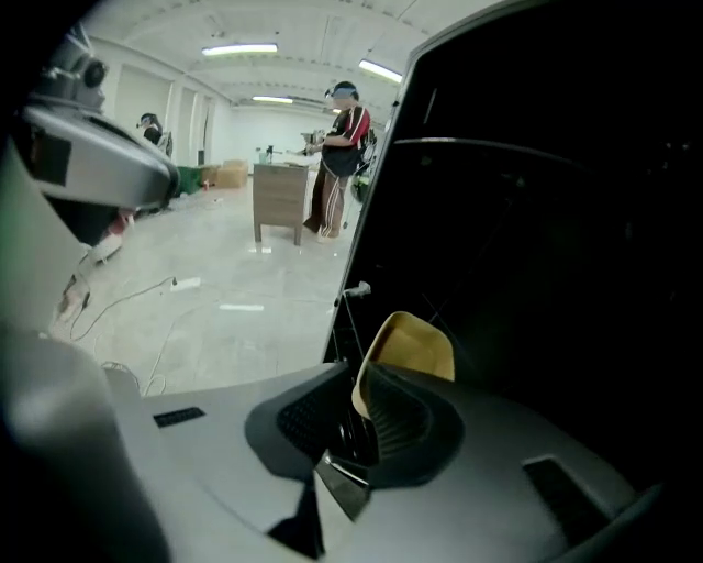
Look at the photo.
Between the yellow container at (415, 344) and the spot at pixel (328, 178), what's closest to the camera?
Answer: The yellow container at (415, 344).
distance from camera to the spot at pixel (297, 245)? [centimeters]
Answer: 160.8 cm.
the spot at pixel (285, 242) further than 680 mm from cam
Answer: Yes.
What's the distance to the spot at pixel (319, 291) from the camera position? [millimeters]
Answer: 1207 mm.
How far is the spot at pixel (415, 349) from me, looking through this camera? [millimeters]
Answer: 260 mm.
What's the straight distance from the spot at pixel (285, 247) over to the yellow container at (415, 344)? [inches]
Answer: 61.6 in.
